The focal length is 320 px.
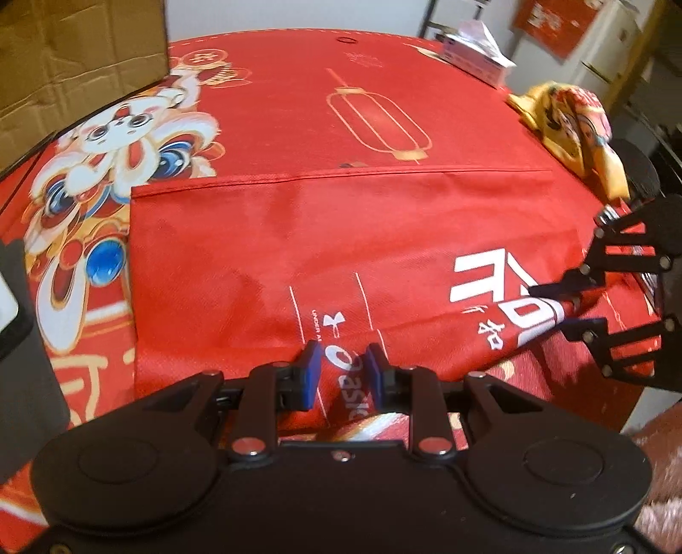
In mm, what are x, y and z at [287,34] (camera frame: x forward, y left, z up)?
(452, 99, 447)

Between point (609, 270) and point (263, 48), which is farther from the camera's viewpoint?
point (263, 48)

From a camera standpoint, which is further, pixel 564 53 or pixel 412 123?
pixel 564 53

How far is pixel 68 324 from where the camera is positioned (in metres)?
0.145

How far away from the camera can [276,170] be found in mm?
243

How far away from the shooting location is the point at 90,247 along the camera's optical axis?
0.176 metres

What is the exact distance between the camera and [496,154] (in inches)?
12.93

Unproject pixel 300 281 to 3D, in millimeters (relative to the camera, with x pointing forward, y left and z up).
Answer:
(181, 23, -2)

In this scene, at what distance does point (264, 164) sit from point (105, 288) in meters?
0.156

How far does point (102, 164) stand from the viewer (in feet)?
0.718

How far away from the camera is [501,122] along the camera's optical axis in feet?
1.274

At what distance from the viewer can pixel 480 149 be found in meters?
0.324

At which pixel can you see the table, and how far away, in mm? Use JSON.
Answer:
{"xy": [298, 97], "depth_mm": 315}

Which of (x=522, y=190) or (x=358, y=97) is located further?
(x=358, y=97)

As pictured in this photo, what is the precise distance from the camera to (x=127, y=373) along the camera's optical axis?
0.465 ft

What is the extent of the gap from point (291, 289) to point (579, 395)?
0.225 meters

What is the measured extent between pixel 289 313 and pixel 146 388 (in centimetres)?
8.6

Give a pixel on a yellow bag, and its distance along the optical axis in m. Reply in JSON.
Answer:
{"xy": [571, 124], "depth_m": 0.342}

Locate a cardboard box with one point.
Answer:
(76, 46)

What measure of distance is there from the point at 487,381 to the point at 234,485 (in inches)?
2.94
